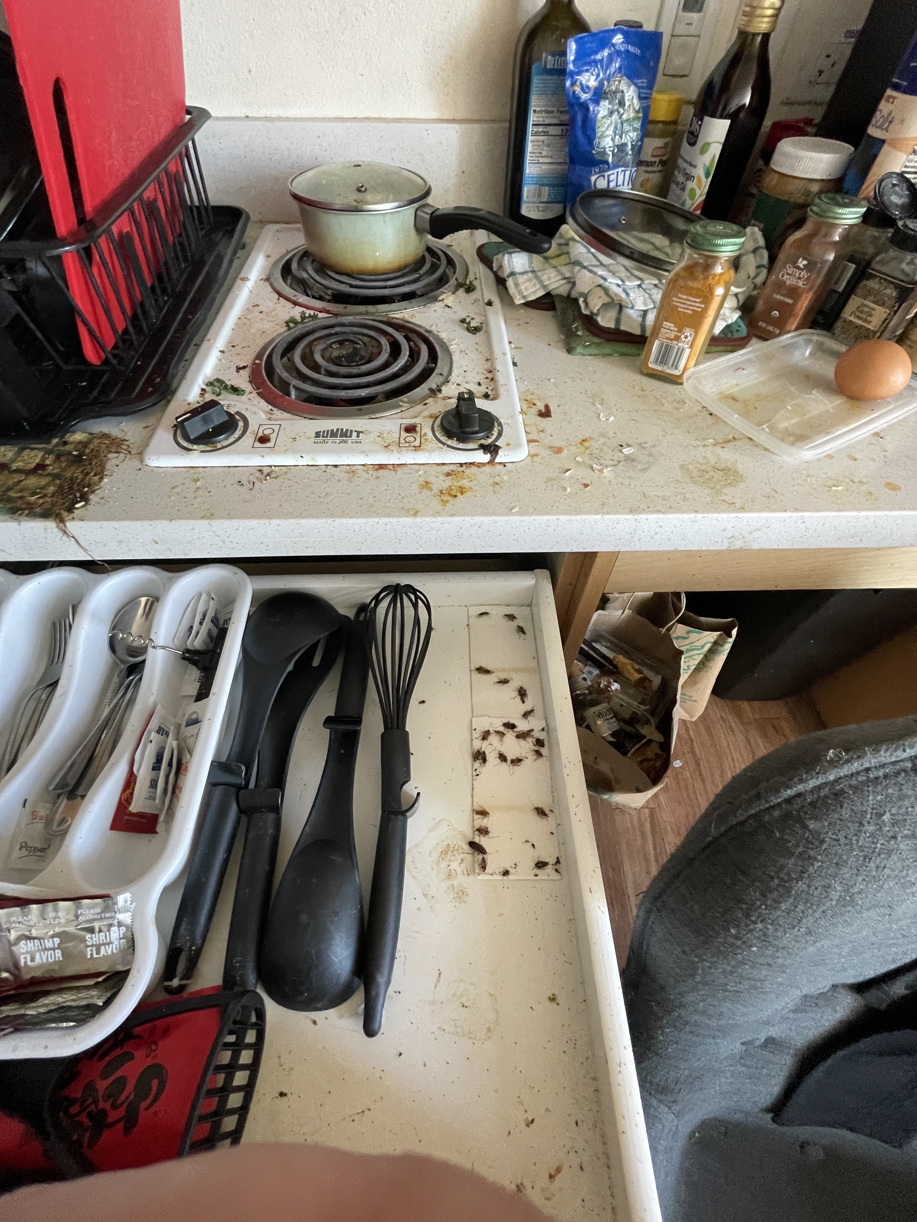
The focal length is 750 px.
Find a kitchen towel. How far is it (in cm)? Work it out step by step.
Position in the image: (616, 279)
Opposite edges: (494, 269), (760, 284)
Size in pixels = sqrt((760 - 494)^2 + (284 - 269)^2) = 266 px
Actual size: about 24.1 cm
Depth = focal length * actual size / size in pixels = 750 * 24.1 / 266 = 68.0 cm
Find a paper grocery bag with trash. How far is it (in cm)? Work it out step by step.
Position in the image: (641, 689)
Opposite edges: (604, 797), (675, 594)
Size in pixels = sqrt((675 - 604)^2 + (797 - 594)^2) = 215 px
Actual size: about 26.2 cm
Depth = focal length * actual size / size in pixels = 750 * 26.2 / 215 = 91.4 cm
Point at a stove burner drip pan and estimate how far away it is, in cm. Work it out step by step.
Position in the image: (368, 290)
Opposite edges: (270, 285), (466, 278)
Size in pixels = sqrt((466 - 270)^2 + (285 - 278)^2) = 196 px
Actual size: about 19.2 cm
Depth = focal length * actual size / size in pixels = 750 * 19.2 / 196 = 73.5 cm
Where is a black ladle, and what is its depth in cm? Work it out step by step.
Position in the image: (221, 799)
Opposite edges: (166, 990), (295, 590)
Size in pixels = sqrt((295 - 166)^2 + (990 - 590)^2) = 420 px
Actual size: about 32.1 cm
Depth = focal length * actual size / size in pixels = 750 * 32.1 / 420 = 57.3 cm
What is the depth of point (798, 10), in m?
0.723
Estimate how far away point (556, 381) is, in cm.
64.7
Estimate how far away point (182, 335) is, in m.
0.655
